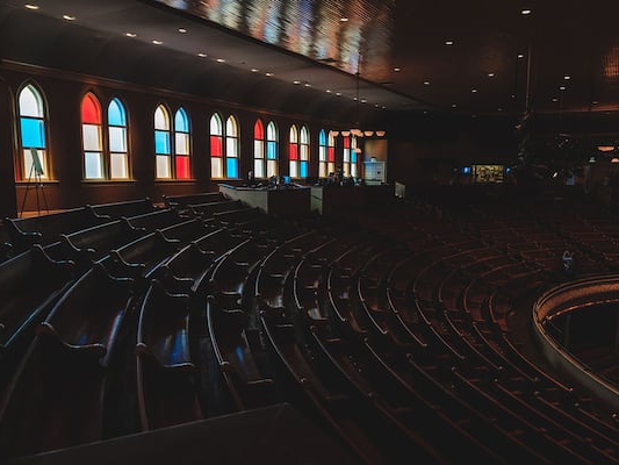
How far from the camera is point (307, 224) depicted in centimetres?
1093

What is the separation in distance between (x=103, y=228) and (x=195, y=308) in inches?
89.5

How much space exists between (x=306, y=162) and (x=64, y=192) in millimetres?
10256

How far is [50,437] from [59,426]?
91 millimetres

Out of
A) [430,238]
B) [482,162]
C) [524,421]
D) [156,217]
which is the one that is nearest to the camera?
[524,421]

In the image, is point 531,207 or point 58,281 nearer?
point 58,281

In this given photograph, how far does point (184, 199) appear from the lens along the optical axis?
1002cm

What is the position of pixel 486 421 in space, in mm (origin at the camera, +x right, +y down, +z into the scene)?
(1129, 1207, 3202)

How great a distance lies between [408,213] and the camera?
1473 centimetres

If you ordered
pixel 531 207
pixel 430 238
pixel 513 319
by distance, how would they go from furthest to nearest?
1. pixel 531 207
2. pixel 430 238
3. pixel 513 319

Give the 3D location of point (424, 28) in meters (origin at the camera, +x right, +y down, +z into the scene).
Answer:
(1.94, -3.44, 8.47)

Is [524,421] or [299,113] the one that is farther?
[299,113]

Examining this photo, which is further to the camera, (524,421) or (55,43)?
(55,43)

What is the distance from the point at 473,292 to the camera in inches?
393

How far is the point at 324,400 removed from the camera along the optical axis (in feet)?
9.63

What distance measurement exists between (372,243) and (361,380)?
715cm

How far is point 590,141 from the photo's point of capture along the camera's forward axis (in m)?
21.0

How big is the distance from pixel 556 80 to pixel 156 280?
12794 mm

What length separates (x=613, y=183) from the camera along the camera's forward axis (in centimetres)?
1980

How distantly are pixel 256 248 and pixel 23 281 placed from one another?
431 cm

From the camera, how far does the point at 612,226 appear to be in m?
16.5

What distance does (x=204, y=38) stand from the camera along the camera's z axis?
949cm

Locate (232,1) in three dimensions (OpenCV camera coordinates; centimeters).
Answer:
(-109, -327, 715)
